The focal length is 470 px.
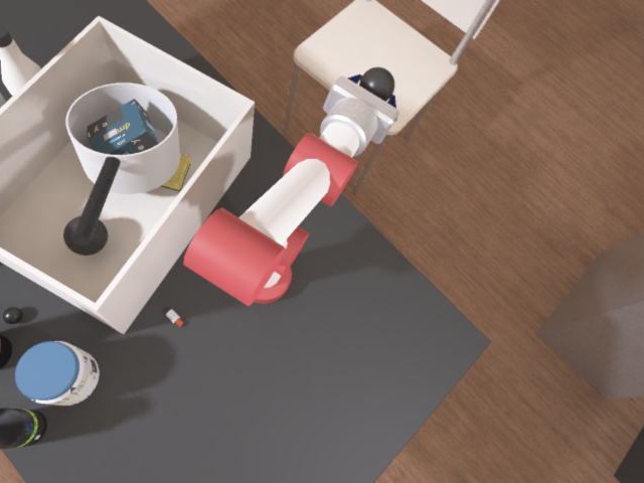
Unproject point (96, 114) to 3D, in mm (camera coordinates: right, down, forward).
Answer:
(-395, -222, 802)

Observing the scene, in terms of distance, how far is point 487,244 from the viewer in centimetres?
193.0

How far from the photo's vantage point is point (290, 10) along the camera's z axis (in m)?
2.197

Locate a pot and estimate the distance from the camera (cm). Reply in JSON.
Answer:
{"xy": [128, 167], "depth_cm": 72.7}

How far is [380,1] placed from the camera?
232.6 centimetres

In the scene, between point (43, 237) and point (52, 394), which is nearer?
point (52, 394)

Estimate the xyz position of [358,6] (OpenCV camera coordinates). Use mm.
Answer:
(128, -827, 1647)

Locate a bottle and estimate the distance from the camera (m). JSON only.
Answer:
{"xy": [7, 429], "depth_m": 0.572}

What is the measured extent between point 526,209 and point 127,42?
5.741 feet

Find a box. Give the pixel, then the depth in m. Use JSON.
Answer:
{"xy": [123, 131], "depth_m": 0.763}

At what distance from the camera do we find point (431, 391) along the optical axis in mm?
810

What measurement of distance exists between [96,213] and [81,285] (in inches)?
7.97

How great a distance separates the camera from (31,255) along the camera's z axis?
0.765 meters

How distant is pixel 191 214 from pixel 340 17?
1.159 m

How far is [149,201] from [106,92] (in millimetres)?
198

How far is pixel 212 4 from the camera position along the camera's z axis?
2.126 m

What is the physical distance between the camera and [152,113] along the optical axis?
2.745 feet

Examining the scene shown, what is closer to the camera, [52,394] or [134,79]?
[52,394]

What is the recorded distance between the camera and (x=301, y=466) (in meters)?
0.729
